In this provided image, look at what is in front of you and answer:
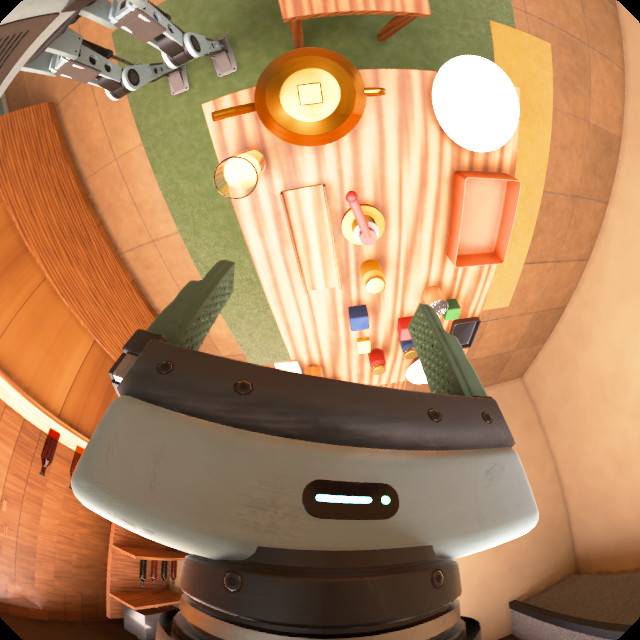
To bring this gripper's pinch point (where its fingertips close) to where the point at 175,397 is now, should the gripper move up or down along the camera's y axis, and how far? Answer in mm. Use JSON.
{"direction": "down", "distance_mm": 31}

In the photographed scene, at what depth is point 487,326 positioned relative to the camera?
1.90 metres

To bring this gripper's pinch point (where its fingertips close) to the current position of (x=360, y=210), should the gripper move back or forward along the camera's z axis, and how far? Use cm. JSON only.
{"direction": "forward", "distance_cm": 28.8}

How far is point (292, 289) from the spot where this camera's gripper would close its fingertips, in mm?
514

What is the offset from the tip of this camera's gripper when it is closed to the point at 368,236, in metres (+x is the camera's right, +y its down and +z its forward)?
(0.088, -0.144, 0.324)

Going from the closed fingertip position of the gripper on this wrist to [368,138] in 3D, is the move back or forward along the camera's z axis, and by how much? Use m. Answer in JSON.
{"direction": "forward", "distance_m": 0.250}

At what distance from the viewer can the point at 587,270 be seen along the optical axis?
55.20 inches

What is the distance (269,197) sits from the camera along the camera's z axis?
0.48 meters

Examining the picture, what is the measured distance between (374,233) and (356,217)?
4.9cm

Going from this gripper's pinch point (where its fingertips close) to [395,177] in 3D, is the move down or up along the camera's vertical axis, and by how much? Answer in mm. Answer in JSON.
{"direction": "up", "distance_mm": 270}

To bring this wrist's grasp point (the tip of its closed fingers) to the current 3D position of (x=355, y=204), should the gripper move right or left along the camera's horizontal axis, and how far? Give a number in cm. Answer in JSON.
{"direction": "right", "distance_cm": 5.8}

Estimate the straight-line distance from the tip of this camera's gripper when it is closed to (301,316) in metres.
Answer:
0.58

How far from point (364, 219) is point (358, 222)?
0.01m

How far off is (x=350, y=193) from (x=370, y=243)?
4.53 inches

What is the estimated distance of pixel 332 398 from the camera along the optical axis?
62 mm

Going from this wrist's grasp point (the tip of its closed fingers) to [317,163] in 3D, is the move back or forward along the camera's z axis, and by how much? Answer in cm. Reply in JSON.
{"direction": "forward", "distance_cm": 28.7}

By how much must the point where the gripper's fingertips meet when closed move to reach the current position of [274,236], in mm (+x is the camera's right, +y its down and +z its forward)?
(-104, -168, 398)

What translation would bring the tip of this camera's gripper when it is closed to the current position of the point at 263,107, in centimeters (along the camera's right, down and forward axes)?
(-8.3, -28.3, 12.6)

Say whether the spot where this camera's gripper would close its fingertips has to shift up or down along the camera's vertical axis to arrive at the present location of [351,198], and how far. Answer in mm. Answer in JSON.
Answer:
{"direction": "up", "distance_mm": 191}

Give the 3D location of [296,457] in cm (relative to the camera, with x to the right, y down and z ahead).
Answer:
(-0.5, 2.7, 4.7)
